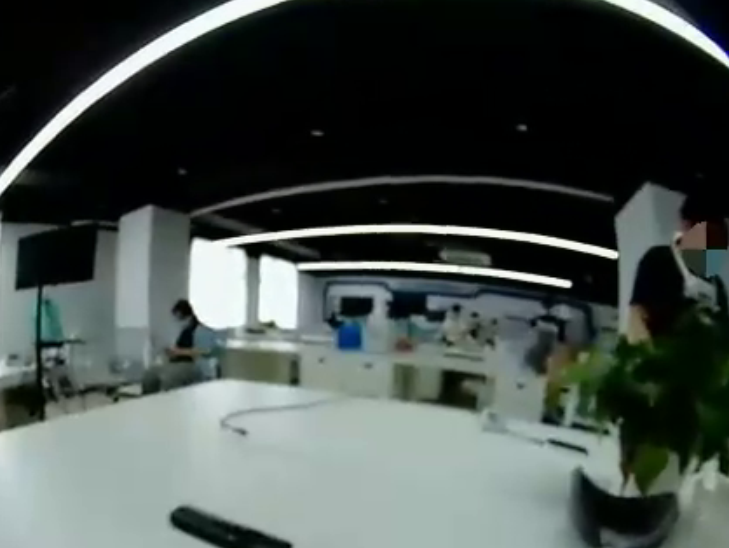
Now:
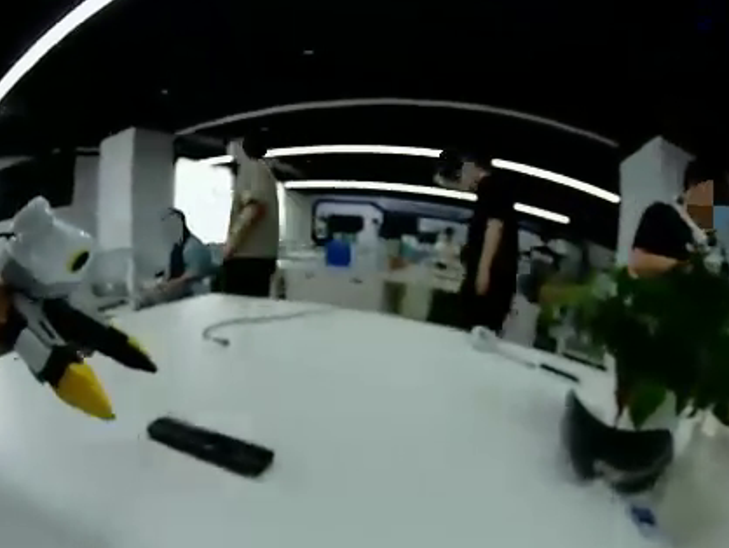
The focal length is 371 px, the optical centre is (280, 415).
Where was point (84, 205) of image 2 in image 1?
[104, 279]
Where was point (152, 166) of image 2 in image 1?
[169, 245]
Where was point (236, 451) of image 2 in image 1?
[255, 541]
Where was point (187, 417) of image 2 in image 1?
[208, 507]
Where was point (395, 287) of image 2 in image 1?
[405, 368]
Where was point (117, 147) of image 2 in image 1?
[136, 224]
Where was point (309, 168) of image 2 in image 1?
[320, 250]
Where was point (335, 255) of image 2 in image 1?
[347, 338]
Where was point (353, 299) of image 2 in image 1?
[364, 383]
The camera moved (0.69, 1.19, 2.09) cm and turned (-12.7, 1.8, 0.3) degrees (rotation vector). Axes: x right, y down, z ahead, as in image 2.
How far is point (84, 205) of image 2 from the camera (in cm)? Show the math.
In image 1: (104, 279)
Lens distortion: too large to triangulate
Depth ≈ 337.7 cm
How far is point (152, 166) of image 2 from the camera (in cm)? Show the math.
In image 1: (169, 245)
Lens distortion: too large to triangulate
Depth ≈ 320.1 cm
